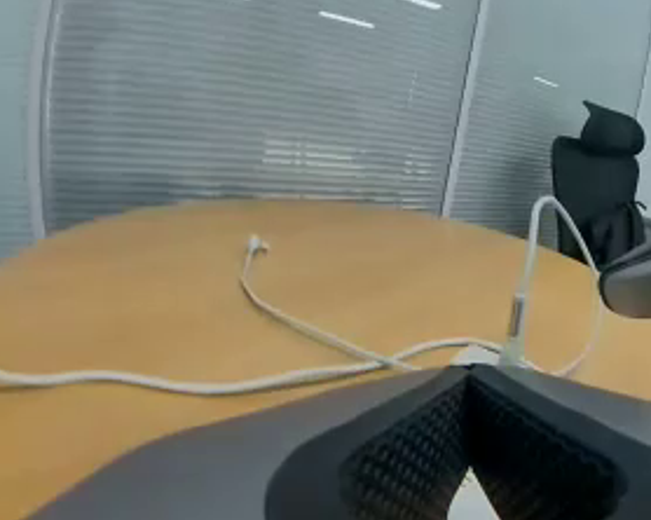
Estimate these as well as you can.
- less depth (the surface at x=521, y=172 vs the surface at x=439, y=120): surface at x=439, y=120
- the surface at x=478, y=87 z-depth (centimetres): 88.5
- distance camera to the surface at x=432, y=104 (centimetres): 88.7
- lens-to-surface at x=176, y=144 distance (centimetres): 80.8
- measured depth of the surface at x=247, y=324 (centimetres): 39.4
